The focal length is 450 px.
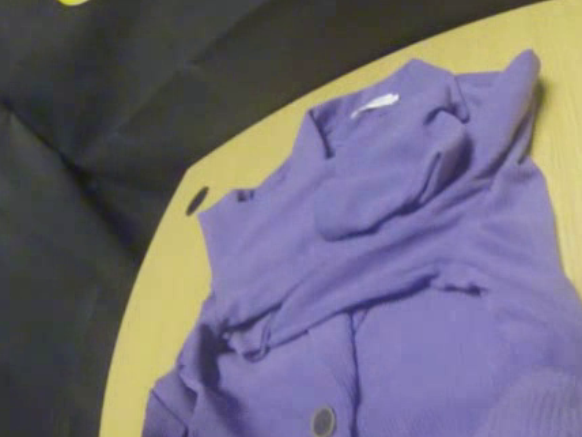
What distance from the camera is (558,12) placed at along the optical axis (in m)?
0.374

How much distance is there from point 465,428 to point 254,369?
17.7cm

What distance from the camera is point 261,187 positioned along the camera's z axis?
51.7cm

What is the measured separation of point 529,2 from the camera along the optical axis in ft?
1.397

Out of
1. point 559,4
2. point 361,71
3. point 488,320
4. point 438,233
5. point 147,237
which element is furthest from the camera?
point 147,237

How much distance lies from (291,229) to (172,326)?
23.7 centimetres

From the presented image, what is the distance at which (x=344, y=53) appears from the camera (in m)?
0.580

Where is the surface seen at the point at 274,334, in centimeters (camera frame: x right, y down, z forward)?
(-1.5, 9.0, 30.8)

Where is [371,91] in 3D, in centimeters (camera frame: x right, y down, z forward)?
(7.5, -15.6, 46.2)

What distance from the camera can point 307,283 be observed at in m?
0.292

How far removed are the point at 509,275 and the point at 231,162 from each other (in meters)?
0.548

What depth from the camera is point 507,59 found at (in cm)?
36.5

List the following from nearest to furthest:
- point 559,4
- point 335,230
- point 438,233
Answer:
1. point 438,233
2. point 335,230
3. point 559,4

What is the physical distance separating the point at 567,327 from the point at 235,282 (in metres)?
0.253

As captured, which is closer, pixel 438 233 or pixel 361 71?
pixel 438 233

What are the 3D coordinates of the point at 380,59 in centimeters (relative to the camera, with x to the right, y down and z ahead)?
(9.8, -24.8, 56.8)

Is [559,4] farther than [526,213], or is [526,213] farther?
[559,4]

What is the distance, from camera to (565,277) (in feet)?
0.590

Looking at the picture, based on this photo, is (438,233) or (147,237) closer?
(438,233)

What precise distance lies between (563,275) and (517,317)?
0.036 metres

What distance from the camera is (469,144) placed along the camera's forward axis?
25.8 centimetres

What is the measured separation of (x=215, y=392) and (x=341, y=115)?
1.095 ft

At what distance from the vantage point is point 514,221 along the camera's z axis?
21.8 cm
